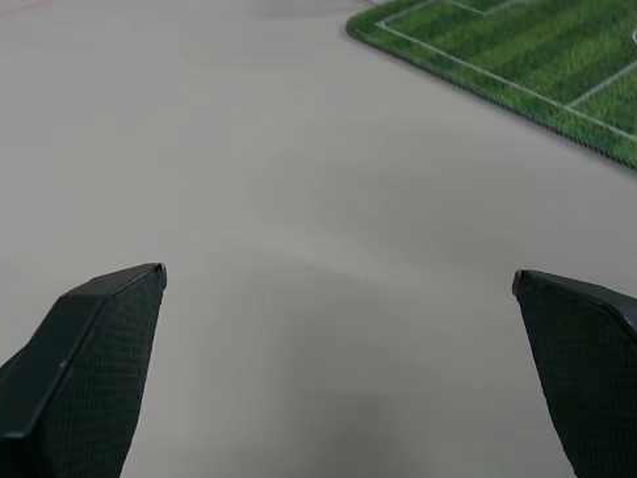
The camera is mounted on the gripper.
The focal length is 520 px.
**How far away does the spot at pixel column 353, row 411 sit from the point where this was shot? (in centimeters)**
11.5 cm.

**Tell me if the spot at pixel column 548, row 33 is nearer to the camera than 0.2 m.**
No.

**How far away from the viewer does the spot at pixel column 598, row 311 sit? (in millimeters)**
75 mm.

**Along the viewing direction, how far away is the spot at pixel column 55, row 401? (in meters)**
0.059 m.

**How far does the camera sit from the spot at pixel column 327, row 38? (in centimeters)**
25.2 cm.

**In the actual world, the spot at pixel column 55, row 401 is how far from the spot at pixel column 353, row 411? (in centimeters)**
7.1 cm.

